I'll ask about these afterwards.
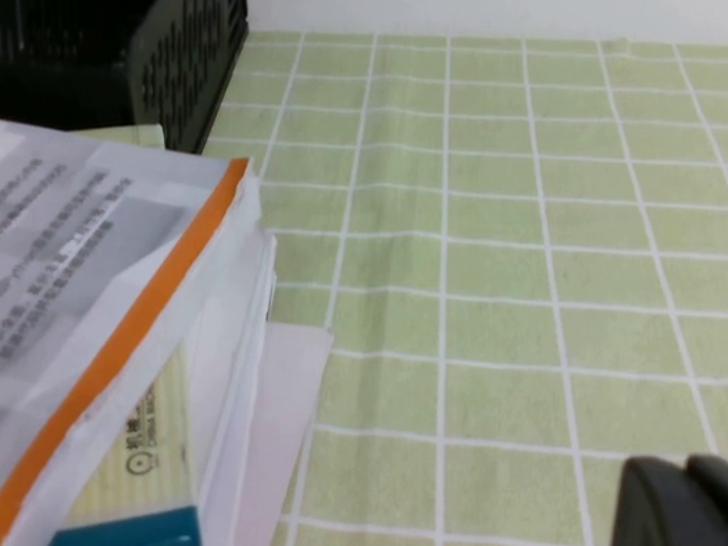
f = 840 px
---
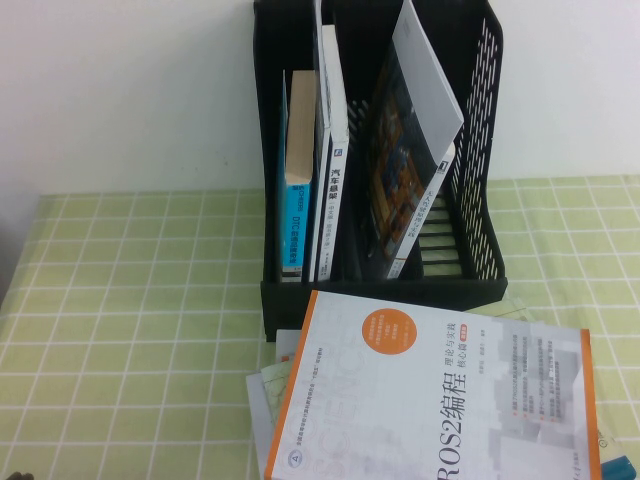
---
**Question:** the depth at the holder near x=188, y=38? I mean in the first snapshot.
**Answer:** About 41.5 cm.

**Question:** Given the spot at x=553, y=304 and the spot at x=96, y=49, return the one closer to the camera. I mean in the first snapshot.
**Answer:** The spot at x=553, y=304.

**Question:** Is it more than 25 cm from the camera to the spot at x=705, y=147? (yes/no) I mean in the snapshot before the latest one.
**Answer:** Yes.

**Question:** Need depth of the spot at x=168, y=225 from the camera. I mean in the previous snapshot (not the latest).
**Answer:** About 22.6 cm.

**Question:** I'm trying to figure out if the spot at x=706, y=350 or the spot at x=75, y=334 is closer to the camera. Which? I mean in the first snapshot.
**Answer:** The spot at x=75, y=334.

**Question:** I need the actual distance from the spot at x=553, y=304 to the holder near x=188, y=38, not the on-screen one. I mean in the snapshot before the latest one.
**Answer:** About 21.8 cm.

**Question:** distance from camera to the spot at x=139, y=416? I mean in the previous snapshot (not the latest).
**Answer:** About 20.4 cm.

